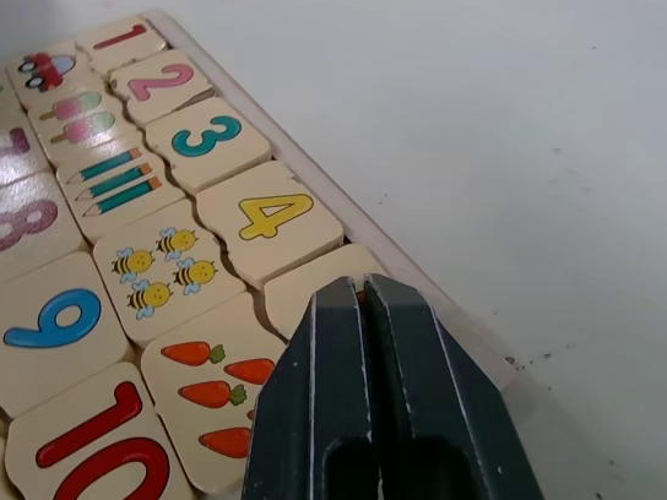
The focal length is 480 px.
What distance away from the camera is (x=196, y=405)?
9.4 centimetres

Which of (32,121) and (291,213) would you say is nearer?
(291,213)

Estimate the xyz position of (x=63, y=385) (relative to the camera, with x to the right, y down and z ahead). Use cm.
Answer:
(-5.7, 2.8, 9.7)

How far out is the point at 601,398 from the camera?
9.7cm

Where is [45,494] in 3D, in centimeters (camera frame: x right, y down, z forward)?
(-5.3, 4.5, 8.4)

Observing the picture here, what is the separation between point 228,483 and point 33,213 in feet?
0.306

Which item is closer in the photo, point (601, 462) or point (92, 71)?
point (601, 462)

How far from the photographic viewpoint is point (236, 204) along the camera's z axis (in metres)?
0.128

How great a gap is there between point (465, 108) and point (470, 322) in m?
0.078

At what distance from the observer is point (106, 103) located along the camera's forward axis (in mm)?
159

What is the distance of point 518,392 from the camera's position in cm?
9.8

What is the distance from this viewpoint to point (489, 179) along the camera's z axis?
136 millimetres

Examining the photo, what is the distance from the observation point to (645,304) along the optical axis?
0.110 m

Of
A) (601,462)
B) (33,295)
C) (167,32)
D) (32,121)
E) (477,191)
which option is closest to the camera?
(601,462)

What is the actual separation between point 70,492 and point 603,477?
0.098 m

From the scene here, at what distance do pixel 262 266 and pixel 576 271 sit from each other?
0.075 meters

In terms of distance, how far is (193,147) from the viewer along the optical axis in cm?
14.2

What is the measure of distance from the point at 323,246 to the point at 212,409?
1.82 inches

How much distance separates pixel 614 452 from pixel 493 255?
0.160 ft

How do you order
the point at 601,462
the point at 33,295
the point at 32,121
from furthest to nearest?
the point at 32,121 > the point at 33,295 > the point at 601,462

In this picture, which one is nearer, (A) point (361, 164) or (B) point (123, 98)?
(A) point (361, 164)

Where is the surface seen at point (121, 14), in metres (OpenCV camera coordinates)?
(-0.093, -0.103, 0.207)

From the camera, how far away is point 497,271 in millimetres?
117
